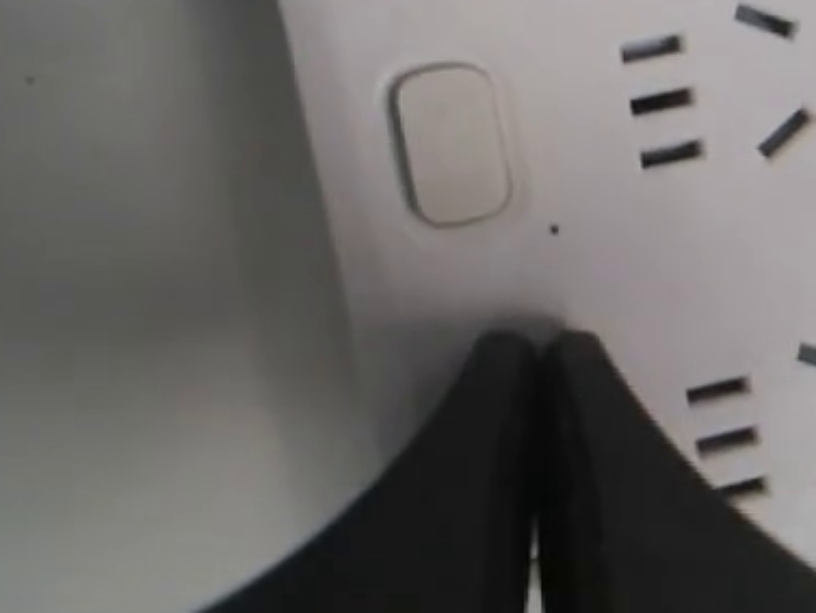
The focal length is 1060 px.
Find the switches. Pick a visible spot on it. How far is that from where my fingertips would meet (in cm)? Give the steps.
Where the fingertips would meet: pixel (535, 463), depth: about 12.0 cm
Switches: pixel (449, 146), depth: about 11.5 cm
Forward = object depth - fingertip depth = 11.5 - 12.0 = -0.5 cm
Right of the fingertips: about -0.9 cm
Down from the fingertips: about -3.6 cm
Straight-line distance = sqrt(forward^2 + right^2 + down^2) = sqrt((-0.5)^2 + (-0.9)^2 + (-3.6)^2) = 3.7 cm
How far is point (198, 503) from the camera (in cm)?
13.4
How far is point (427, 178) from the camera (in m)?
0.115
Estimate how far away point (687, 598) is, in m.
0.065
